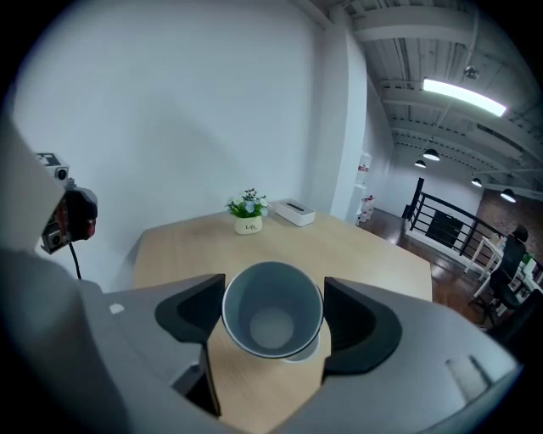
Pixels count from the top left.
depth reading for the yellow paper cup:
Not visible
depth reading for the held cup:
93mm
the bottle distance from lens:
Not found
